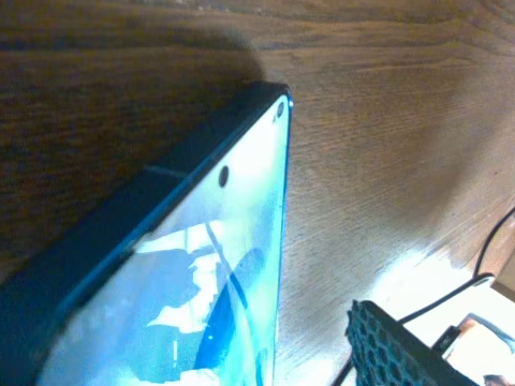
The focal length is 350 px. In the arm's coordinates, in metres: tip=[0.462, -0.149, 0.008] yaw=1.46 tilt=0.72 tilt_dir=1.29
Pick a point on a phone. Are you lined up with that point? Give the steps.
Phone: pixel (140, 306)
Where the gripper would land if lowered vertically: (251, 301)
Offset right in the picture ≈ -0.030 m
Offset up in the picture ≈ 0.027 m
Picture right, in the arm's axes = (cos(yaw), sin(yaw)) = (cos(1.46), sin(1.46)) = (0.111, 0.994)
Picture up, in the arm's axes = (-sin(yaw), cos(yaw)) = (-0.994, 0.111)
Move = offset right × picture right + offset up × picture up = -0.030 × (0.111, 0.994) + 0.027 × (-0.994, 0.111) = (-0.030, -0.027) m
Target = tip + move = (0.462, -0.149) + (-0.030, -0.027) = (0.432, -0.176) m
Distance to move = √((-0.030)² + (-0.027)²) = 0.040 m
Lined up (within 0.02 m)? 0.040 ≥ 0.02, so no
